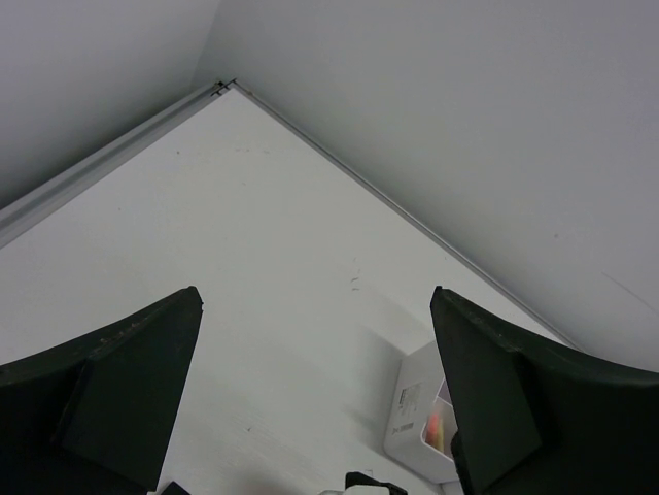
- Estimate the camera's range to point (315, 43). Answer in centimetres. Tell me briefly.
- Close to 72.3 centimetres.
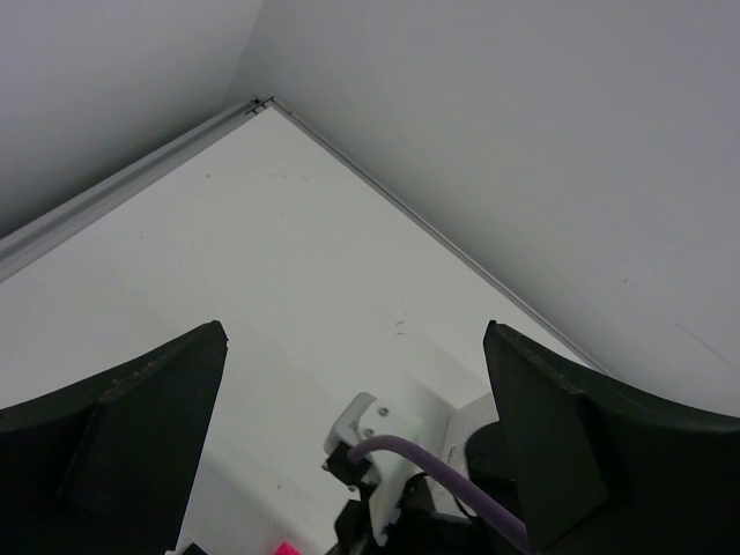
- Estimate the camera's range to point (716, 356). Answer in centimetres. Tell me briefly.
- Close to 83.4 centimetres.
